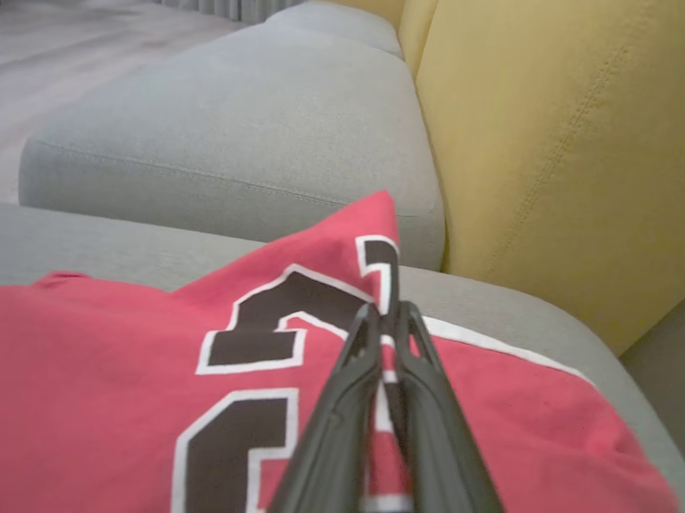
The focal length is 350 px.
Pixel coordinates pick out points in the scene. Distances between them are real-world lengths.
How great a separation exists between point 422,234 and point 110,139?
391mm

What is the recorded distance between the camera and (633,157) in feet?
0.994

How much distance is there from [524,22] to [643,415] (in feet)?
1.481

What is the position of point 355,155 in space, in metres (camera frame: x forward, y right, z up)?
(0.503, 0.020, 0.140)

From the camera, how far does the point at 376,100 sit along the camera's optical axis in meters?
0.716

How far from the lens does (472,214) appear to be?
17.83 inches

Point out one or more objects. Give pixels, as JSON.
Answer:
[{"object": "cloth", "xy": [105, 356]}]

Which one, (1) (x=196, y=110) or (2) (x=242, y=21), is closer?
(1) (x=196, y=110)

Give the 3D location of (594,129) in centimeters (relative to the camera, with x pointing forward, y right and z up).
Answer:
(30.4, 23.0, 11.8)

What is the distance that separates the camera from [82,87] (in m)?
1.438

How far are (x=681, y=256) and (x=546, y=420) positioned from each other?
358 millimetres

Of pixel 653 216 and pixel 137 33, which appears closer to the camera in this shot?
pixel 653 216

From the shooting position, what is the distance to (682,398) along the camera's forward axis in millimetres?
382

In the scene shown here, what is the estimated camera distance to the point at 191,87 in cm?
56.6

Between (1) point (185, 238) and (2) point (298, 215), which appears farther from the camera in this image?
(2) point (298, 215)

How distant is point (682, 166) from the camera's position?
0.297 m

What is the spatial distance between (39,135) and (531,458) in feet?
1.916

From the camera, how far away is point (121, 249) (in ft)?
0.872
